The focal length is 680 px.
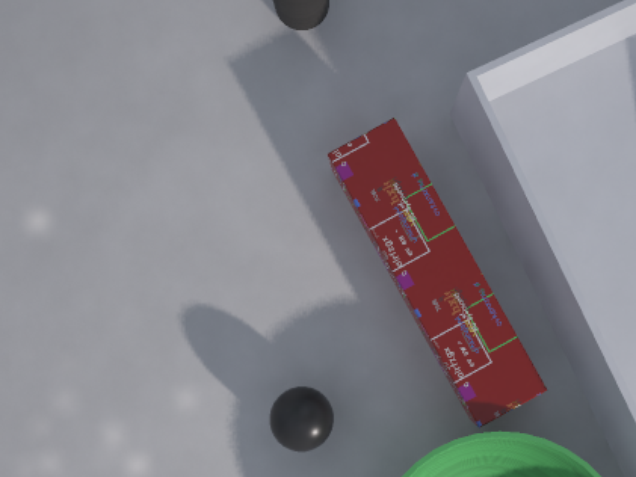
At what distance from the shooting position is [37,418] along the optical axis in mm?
449

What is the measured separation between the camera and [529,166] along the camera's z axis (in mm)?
445

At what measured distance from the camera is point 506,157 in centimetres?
37.5

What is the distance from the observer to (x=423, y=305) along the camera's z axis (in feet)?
1.33

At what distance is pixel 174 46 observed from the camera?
1.553 feet

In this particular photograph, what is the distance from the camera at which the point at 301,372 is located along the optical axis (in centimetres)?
44.2

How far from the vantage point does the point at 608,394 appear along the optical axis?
37.9 cm
